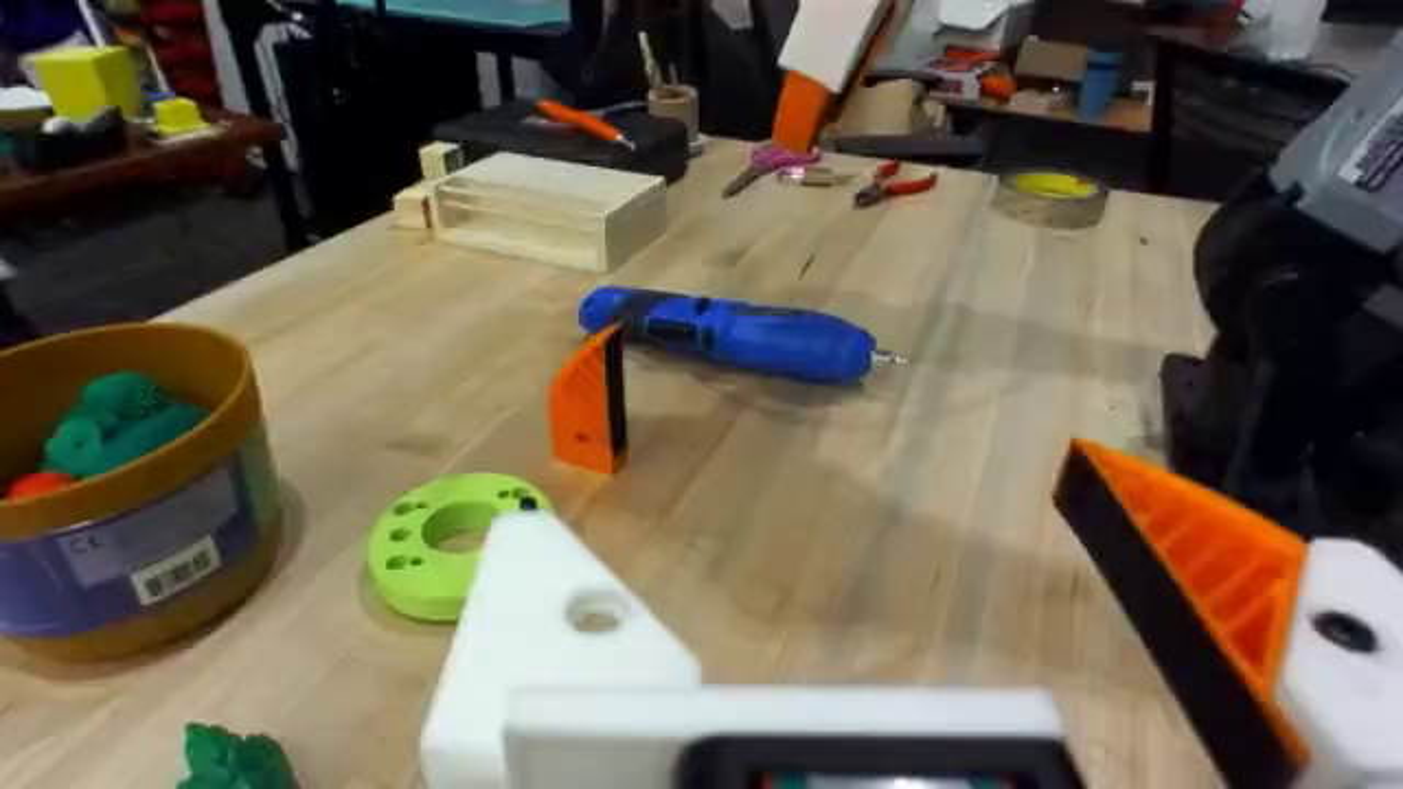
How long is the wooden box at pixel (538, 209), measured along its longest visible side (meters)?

My estimate is 0.213 m.

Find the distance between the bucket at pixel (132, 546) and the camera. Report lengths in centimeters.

31.0 cm from the camera.

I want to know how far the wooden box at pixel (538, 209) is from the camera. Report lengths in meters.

Roughly 0.688 m.

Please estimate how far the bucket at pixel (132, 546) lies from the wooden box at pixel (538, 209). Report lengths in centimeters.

44.7 cm or so.

